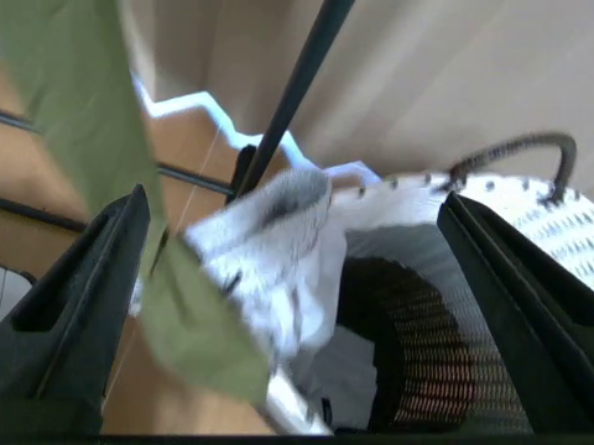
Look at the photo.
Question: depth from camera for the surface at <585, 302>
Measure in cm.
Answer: 11.5 centimeters

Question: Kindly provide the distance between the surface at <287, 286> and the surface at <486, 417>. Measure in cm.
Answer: 51.5 centimeters

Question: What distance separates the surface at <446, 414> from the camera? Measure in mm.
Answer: 705 millimeters

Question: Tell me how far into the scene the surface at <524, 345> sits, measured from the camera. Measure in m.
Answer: 0.125 meters

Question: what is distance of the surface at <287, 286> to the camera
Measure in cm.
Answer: 31.2 centimeters

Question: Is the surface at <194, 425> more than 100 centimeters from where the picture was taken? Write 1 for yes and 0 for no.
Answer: 0

